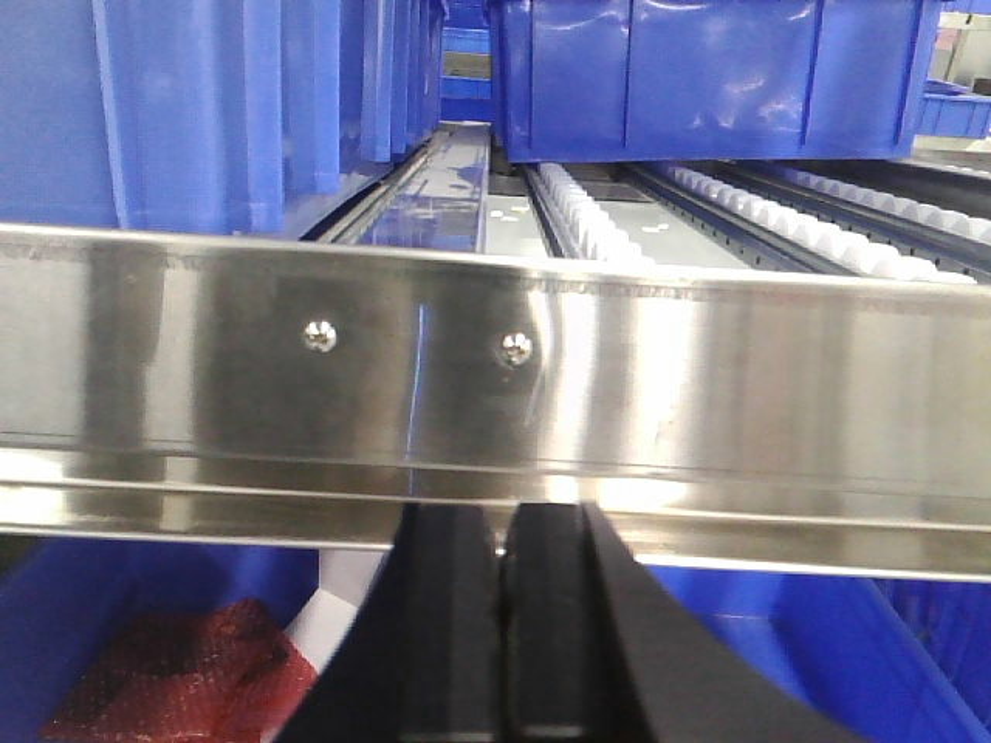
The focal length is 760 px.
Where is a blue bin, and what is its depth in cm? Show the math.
Location: (713, 70)
Edge pixels: (496, 81), (926, 81)
Size in pixels = 926 - 496 = 430 px
Actual size ≈ 44.2 cm
Depth = focal length · actual size / size in pixels = 760 · 44.2 / 430 = 78.1 cm
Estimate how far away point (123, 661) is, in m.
0.759
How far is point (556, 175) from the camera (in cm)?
71.5
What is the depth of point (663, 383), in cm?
22.6
